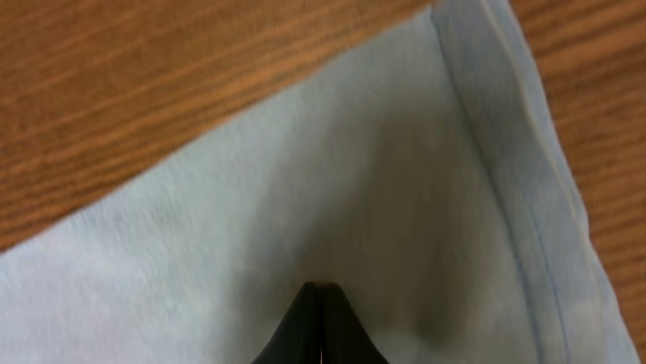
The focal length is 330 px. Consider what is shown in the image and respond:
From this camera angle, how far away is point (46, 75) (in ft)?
0.34

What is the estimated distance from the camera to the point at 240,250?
0.10 meters

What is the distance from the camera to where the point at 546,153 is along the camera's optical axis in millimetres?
85

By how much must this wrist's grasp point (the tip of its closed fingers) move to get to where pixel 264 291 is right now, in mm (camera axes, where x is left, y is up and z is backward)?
(17, 1, -6)

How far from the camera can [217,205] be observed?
0.10 meters

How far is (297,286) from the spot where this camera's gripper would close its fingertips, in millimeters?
8

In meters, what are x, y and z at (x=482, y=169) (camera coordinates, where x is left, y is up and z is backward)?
(-0.044, 0.003, -0.088)

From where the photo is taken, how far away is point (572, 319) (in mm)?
88

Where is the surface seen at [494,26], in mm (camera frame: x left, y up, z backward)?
(-45, 40, -84)

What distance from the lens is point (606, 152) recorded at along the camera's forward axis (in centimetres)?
8.3

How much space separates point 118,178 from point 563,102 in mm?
131

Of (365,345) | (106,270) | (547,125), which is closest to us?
(365,345)

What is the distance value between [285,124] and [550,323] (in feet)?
0.30

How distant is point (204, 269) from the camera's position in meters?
0.10

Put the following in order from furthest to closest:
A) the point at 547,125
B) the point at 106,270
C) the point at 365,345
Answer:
1. the point at 106,270
2. the point at 547,125
3. the point at 365,345

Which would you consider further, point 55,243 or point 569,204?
point 55,243

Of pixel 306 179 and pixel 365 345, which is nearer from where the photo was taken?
pixel 365 345

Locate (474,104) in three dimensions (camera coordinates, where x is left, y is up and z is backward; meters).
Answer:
(-0.041, 0.020, -0.087)

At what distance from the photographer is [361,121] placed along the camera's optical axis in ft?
0.30

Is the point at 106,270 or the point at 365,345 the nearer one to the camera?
the point at 365,345

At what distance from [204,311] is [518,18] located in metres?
0.12

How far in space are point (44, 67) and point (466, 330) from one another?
0.15 metres

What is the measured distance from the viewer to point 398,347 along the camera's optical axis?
0.10m

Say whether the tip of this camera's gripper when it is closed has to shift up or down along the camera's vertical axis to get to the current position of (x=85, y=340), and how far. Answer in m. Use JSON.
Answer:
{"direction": "down", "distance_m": 0.020}

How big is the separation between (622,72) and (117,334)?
6.57 inches

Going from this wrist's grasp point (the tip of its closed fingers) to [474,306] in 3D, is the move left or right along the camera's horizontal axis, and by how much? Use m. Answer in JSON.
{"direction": "right", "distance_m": 0.044}
